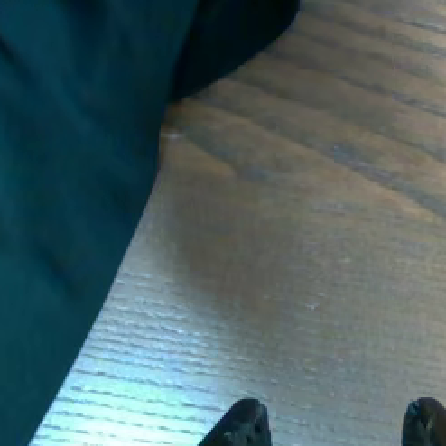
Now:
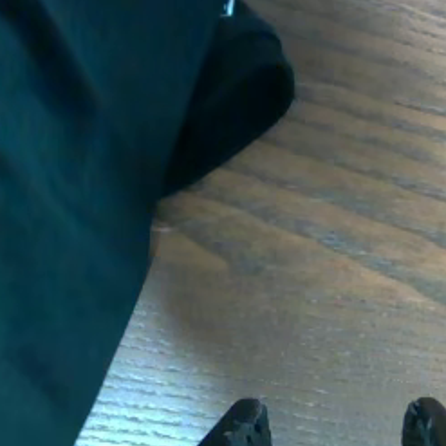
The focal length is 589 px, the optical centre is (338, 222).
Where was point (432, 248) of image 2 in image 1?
[431, 162]
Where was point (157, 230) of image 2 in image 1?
[166, 136]
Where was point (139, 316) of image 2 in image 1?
[149, 218]
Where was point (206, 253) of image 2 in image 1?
[213, 159]
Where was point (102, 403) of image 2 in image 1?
[113, 299]
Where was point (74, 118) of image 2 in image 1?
[86, 16]
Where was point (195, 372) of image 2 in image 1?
[202, 272]
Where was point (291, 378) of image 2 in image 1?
[293, 281]
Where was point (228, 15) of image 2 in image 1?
out of view
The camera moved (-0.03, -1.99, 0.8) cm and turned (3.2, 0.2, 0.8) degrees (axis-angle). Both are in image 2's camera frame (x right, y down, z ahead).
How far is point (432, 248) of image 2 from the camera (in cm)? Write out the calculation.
Same point in image 1: (431, 162)
Lens distortion: small
With the camera's turn undone = (431, 162) rotated by (-3.2, -0.2, -0.8) degrees = (428, 194)
Parallax in y = 194 - 248 = -54 px
Pixels from centre = 194 - 222 = -28 px
Depth = (focal length × move down - pixels from centre × move ahead) / parallax = (589 × (-1.99) - (-28) × 0.8) / (-54) = (-1172.11 - (-22.4)) / (-54) = -1149.71 / (-54) = 21.3 cm
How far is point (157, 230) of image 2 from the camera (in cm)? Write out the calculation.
Same point in image 1: (166, 136)
Lens distortion: small
With the camera's turn undone = (166, 136) rotated by (-3.2, -0.2, -0.8) degrees = (164, 172)
Parallax in y = 172 - 230 = -58 px
Pixels from centre = 172 - 222 = -50 px
Depth = (focal length × move down - pixels from centre × move ahead) / parallax = (589 × (-1.99) - (-50) × 0.8) / (-58) = (-1172.11 - (-40)) / (-58) = -1132.11 / (-58) = 19.5 cm
